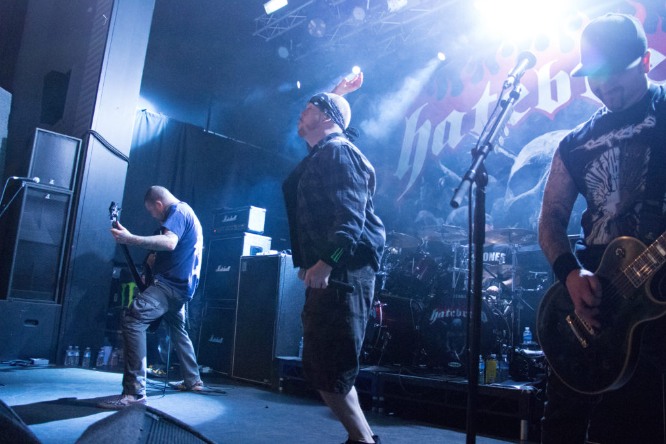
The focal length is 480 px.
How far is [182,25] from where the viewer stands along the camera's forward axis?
8522 millimetres

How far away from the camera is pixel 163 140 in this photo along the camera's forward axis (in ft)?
26.9

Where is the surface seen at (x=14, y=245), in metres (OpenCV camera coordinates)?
(-3.77, 0.28, 5.70)

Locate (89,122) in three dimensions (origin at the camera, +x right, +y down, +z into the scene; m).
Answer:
(-3.34, -1.37, 6.60)

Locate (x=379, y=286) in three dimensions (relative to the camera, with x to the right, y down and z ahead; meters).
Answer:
(0.55, 0.75, 5.64)

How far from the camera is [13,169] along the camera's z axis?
7488 millimetres

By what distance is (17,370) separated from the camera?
16.9 ft

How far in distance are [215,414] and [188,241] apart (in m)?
1.55

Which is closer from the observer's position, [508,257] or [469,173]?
[469,173]

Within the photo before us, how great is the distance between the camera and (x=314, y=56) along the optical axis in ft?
29.8

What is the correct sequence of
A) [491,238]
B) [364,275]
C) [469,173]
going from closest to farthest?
[469,173]
[364,275]
[491,238]

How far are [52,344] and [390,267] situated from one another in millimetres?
4248

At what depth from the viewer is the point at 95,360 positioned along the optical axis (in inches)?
245

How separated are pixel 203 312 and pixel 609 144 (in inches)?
224

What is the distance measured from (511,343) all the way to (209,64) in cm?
717

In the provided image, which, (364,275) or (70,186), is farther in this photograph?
(70,186)

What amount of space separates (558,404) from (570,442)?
0.12m

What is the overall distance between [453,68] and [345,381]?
21.8 ft

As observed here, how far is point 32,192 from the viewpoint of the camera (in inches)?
232

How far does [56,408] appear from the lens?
3.46 meters

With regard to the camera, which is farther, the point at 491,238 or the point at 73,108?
the point at 73,108

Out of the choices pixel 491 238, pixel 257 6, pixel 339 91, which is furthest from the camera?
pixel 257 6

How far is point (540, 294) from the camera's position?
554 cm
